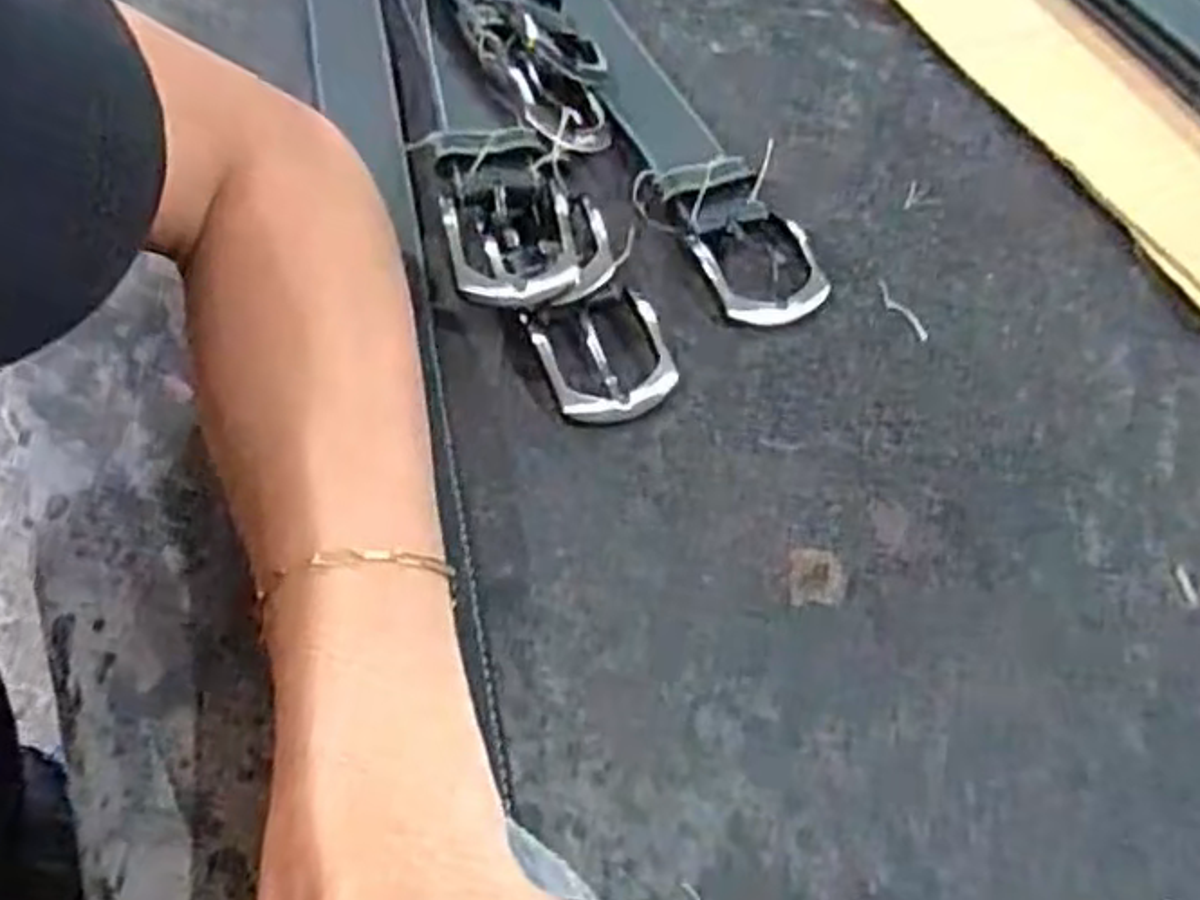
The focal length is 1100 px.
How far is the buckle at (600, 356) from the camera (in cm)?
38.0
